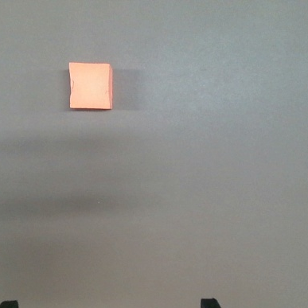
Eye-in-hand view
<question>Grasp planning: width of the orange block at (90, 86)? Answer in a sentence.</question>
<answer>The orange block at (90, 86) is roughly 6.3 cm across.</answer>
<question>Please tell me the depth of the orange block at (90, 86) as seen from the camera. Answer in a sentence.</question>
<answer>The estimated depth of the orange block at (90, 86) from the camera is 45.2 cm.</answer>
